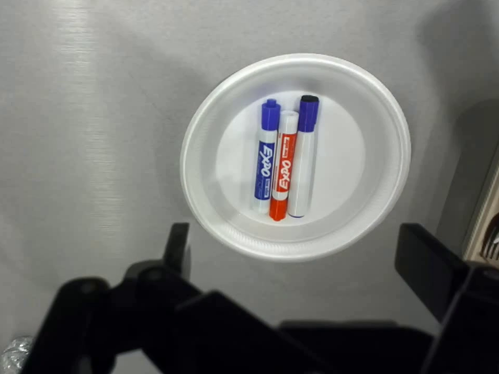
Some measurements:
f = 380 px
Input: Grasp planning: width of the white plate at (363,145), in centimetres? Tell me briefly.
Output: The white plate at (363,145) is approximately 22.1 cm in width.
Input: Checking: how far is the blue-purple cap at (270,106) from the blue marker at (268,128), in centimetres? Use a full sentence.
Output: Measured point to point, the blue-purple cap at (270,106) and the blue marker at (268,128) are 2.1 cm apart.
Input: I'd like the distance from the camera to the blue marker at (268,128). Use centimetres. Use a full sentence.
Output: The z-distance from the camera to the blue marker at (268,128) is 37.0 cm.
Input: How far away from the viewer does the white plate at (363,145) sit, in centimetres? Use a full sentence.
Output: In this image, the depth of the white plate at (363,145) is roughly 39.0 cm.
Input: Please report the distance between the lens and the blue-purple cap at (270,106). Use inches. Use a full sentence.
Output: The blue-purple cap at (270,106) has a depth from the camera of 14.3 in.
